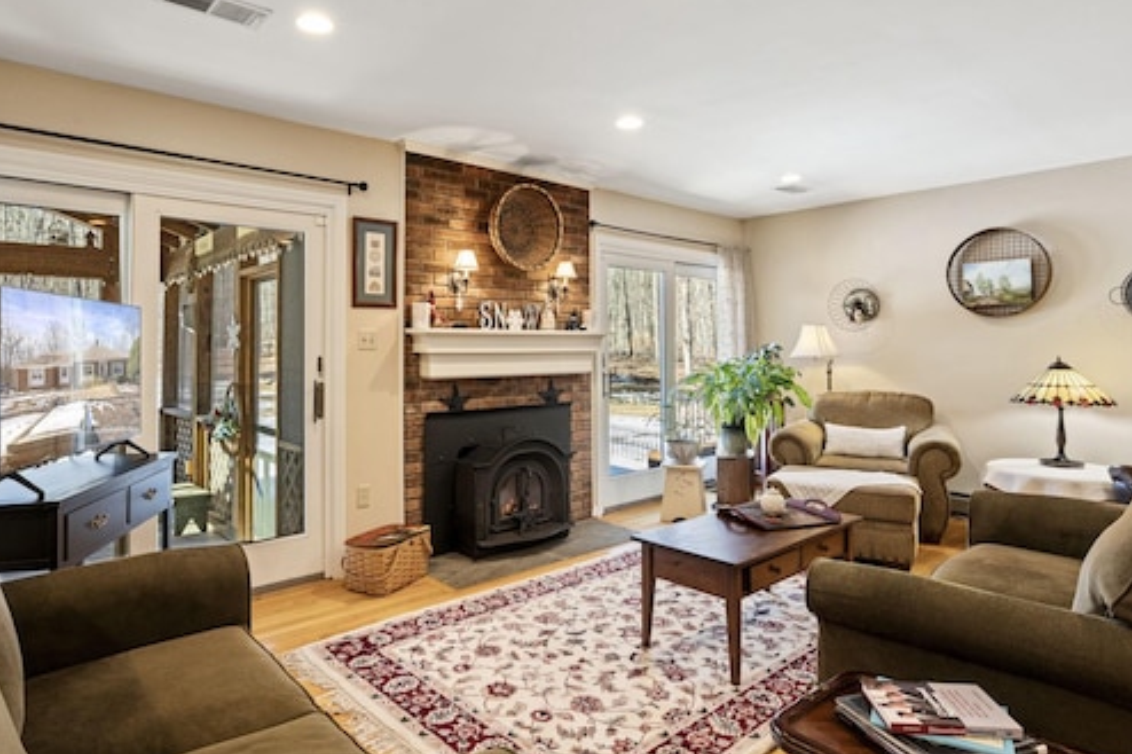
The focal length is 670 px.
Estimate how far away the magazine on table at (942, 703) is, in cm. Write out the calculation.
Edge pixels: (861, 679), (1023, 736)
Physical size ≈ 35.7 cm
Size in the image = √((1023 - 861)² + (736 - 679)²) = 172 px
Depth = focal length × physical size / size in the image = 670 × 35.7 / 172 = 139.1 cm
